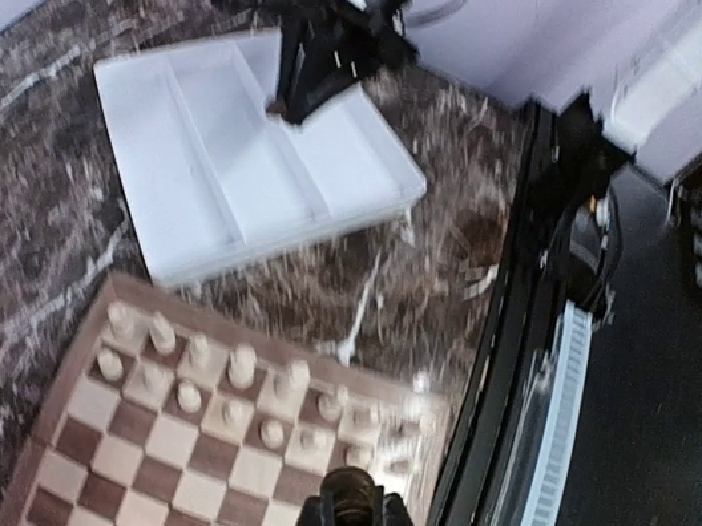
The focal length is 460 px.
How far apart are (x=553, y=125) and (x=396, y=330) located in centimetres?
43.4

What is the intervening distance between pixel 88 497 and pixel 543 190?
20.12 inches

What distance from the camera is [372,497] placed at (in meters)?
0.094

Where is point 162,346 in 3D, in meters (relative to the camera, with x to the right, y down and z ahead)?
(-0.134, 0.059, 0.303)

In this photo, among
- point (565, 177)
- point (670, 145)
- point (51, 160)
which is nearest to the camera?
point (51, 160)

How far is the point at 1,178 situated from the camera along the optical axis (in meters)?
0.350

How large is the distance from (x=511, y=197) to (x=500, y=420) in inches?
10.25

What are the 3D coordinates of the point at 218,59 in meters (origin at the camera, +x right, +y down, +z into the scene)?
(-0.152, -0.237, 0.478)

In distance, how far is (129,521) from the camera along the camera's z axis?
24.2 centimetres

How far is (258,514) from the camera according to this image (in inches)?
10.58

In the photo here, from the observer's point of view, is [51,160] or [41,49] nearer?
[51,160]

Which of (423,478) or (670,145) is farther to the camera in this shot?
(670,145)

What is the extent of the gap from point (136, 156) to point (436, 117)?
0.351 m

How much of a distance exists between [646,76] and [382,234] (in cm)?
29.0

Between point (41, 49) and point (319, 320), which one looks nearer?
point (319, 320)

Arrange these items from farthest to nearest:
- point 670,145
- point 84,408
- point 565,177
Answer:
point 670,145
point 565,177
point 84,408

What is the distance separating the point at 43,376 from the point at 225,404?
0.151m

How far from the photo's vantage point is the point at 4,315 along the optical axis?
0.979 feet

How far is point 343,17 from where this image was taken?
0.902ft

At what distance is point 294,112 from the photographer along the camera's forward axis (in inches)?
12.80

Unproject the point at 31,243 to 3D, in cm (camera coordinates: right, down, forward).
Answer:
(-28.0, -1.8, 33.2)

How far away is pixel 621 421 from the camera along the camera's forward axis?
40.2 centimetres

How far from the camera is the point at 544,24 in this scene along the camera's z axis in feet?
1.763
